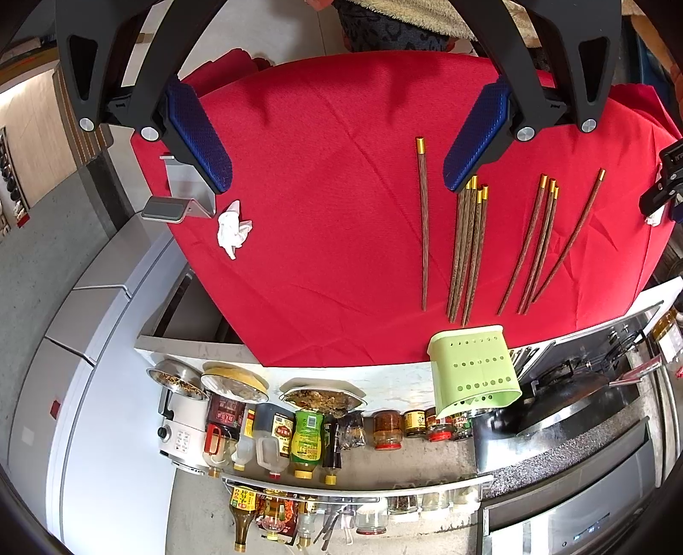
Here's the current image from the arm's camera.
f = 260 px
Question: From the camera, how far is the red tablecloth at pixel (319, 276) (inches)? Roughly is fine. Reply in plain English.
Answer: The red tablecloth at pixel (319, 276) sits 14 inches from the camera.

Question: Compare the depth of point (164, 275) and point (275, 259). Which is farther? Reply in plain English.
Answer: Of point (164, 275) and point (275, 259), the one farther from the camera is point (164, 275).

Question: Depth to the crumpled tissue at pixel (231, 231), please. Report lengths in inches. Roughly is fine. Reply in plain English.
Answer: From the lens, the crumpled tissue at pixel (231, 231) is about 11 inches away.

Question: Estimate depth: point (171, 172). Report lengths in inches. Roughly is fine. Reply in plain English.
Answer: Point (171, 172) appears at a camera distance of 10 inches.

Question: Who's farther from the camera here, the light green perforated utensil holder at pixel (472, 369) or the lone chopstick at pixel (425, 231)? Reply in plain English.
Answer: Of the light green perforated utensil holder at pixel (472, 369) and the lone chopstick at pixel (425, 231), the one farther from the camera is the light green perforated utensil holder.

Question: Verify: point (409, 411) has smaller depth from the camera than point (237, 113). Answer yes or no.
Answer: No

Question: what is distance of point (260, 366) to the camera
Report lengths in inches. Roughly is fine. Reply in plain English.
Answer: Point (260, 366) lies at roughly 22 inches from the camera.

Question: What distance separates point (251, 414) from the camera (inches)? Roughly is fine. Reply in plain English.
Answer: The camera sees point (251, 414) at a depth of 29 inches.

